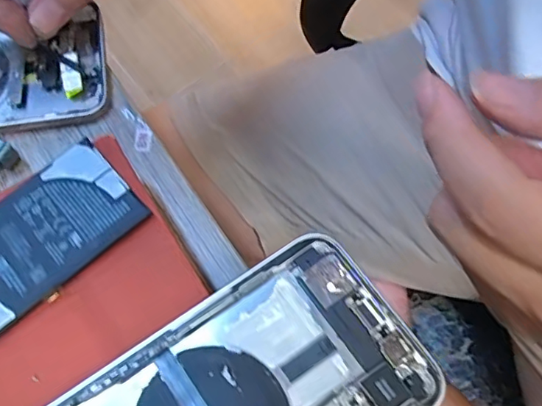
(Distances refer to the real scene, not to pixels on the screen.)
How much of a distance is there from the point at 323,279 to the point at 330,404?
1.66 inches

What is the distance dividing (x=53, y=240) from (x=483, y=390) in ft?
1.377

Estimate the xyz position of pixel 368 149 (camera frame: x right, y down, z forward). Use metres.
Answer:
(0.080, -0.044, 0.463)

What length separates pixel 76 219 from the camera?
19.8cm

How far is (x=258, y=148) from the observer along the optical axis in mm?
449

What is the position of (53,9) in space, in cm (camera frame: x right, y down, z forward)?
(-10.4, -9.2, 25.4)

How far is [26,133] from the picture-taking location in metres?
0.257

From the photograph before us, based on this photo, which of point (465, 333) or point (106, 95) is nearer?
point (106, 95)

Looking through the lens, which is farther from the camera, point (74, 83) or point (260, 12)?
point (260, 12)

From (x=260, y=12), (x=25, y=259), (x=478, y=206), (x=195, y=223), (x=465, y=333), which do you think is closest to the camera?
(x=478, y=206)

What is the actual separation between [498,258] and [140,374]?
0.125 meters

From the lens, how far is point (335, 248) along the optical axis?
7.71 inches

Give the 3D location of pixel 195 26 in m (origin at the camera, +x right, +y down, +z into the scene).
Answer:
(-0.161, -0.372, 1.144)

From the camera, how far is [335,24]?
514 millimetres

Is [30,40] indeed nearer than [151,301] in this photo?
No

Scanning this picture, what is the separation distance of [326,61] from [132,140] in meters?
0.282

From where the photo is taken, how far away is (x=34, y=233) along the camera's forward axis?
196 millimetres

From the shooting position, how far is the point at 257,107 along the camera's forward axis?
46.1 cm

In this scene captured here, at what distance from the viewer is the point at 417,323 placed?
1.667 feet

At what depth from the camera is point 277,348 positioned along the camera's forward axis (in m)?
0.186

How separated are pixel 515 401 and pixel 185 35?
3.038 ft

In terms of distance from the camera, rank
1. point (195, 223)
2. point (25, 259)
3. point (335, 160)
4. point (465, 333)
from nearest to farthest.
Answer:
point (25, 259) < point (195, 223) < point (335, 160) < point (465, 333)

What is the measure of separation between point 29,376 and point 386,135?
0.363 metres
